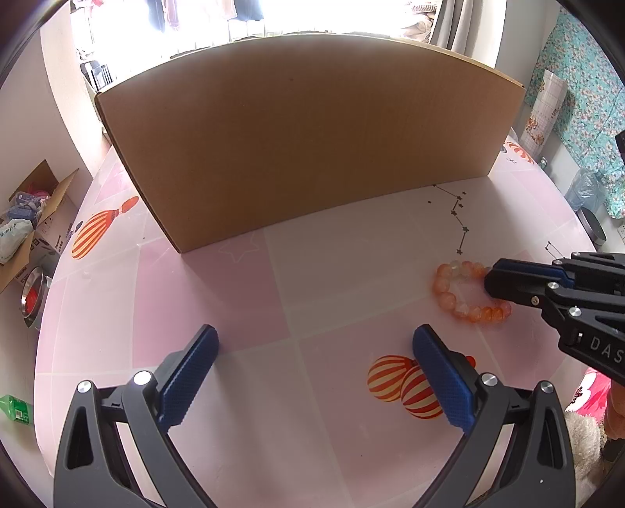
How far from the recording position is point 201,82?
6.3 centimetres

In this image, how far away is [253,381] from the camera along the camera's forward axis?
99mm

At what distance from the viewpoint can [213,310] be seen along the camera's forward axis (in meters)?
0.118

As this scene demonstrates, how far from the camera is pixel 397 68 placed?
0.081 m

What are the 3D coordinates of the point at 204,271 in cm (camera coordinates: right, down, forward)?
(-6.4, 0.5, 13.0)

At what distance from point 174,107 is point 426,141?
0.466 ft

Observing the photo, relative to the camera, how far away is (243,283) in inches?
5.00

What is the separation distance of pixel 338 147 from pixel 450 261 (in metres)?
0.095

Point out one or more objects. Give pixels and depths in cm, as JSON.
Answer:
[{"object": "table", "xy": [242, 297], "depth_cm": 12.2}, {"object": "large open cardboard box", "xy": [305, 129], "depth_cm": 10.0}]

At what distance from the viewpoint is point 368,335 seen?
0.111 metres

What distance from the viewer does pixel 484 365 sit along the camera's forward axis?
0.320 ft

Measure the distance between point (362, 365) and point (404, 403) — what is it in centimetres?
2.8

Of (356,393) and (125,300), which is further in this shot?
(125,300)

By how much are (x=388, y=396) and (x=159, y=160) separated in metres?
0.146

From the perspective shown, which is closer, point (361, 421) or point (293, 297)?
point (361, 421)

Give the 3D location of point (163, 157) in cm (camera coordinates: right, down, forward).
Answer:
(-6.5, -4.6, 8.2)

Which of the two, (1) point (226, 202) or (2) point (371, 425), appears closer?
(2) point (371, 425)

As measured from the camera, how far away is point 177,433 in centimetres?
8.1
